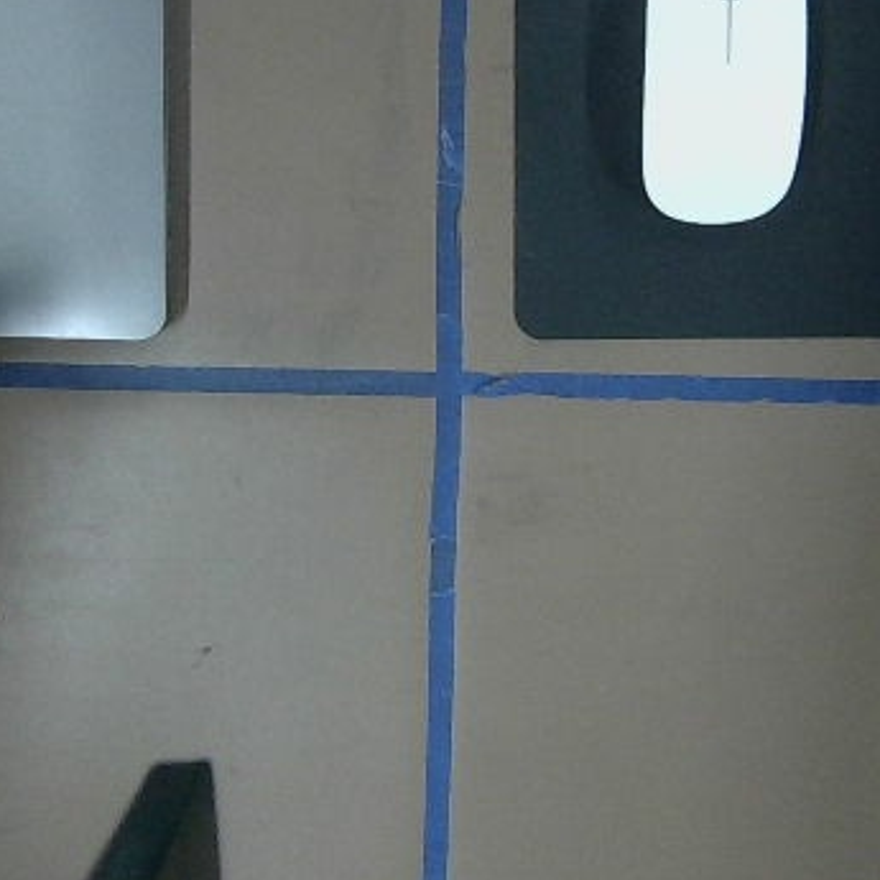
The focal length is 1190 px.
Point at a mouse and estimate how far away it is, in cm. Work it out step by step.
Pixel: (723, 59)
Edge pixels: (644, 65), (807, 65)
Apparent span = 807 − 644 = 163 px
Real span ≈ 5.8 cm
Distance from the camera = focal length × real span / apparent span = 1190 × 5.8 / 163 = 42.3 cm
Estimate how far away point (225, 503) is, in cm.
46.3
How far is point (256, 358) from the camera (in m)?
0.454
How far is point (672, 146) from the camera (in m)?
0.427
